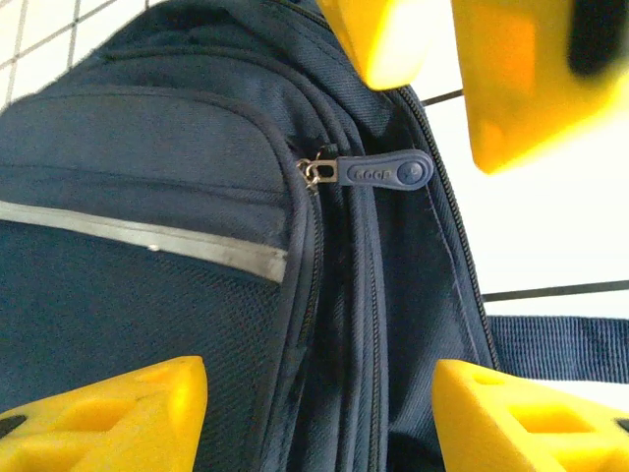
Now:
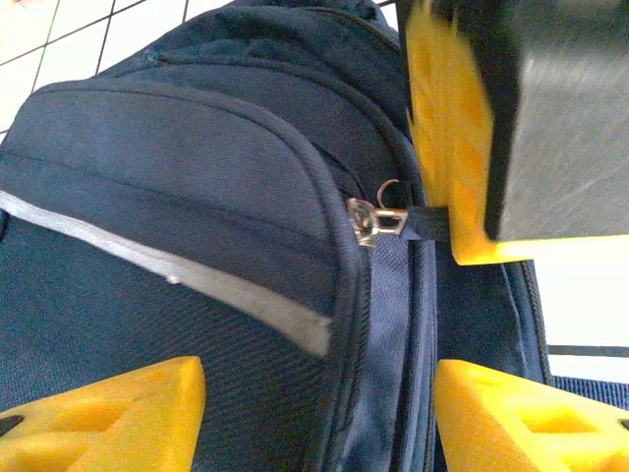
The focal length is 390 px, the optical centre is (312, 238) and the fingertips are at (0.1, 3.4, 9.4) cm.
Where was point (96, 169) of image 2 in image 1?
[80, 165]
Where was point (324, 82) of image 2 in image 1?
[260, 61]
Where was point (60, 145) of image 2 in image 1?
[38, 151]
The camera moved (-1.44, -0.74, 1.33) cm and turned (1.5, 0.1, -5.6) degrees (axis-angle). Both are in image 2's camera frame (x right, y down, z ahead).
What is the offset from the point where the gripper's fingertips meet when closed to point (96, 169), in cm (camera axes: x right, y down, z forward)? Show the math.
In image 1: (80, 165)
Lens distortion: too large to triangulate
Depth ≈ 15.2 cm
Right of the camera = (x − centre x) × depth ÷ focal length = (96 − 312) × 15.2 ÷ 390 = -8.4 cm
Down from the camera = (y − centre y) × depth ÷ focal length = (169 − 238) × 15.2 ÷ 390 = -2.7 cm
Offset = (right, down, depth) − fingertips = (-8.4, -2.7, 15.2) − (0.1, 3.4, 9.4) = (-8.5, -6.1, 5.8) cm
Between the fingers? no
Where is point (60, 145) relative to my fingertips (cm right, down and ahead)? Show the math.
In image 1: (38, 151)
Lens distortion: small
With the camera's turn undone = (38, 151) rotated by (-1.5, -0.1, 5.6) degrees = (48, 135)
Shift in x = 48 − 60 = -12 px
Pixels from centre = 48 − 312 = -264 px
Depth = (focal length × move right − pixels from centre × move ahead) ÷ shift = (390 × (-1.44) − (-264) × 1.33) ÷ (-12) = (-561.6 − (-351.12)) ÷ (-12) = -210.48 ÷ (-12) = 17.5 cm
Right of the camera ≈ -11.4 cm
Down from the camera ≈ -4.3 cm
Offset = (right, down, depth) − fingertips = (-11.4, -4.3, 17.5) − (0.1, 3.4, 9.4) = (-11.5, -7.7, 8.1) cm
Between the fingers? no
